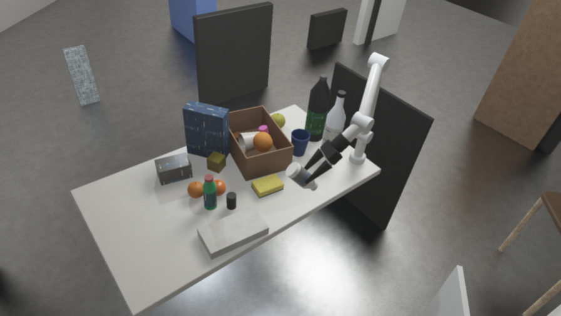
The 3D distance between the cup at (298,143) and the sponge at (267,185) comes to twenty-four centimetres.
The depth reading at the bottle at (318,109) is one hundred fifty-five centimetres.
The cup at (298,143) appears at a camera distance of one hundred fifty-two centimetres.
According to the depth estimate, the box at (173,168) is one hundred thirty-seven centimetres from the camera.
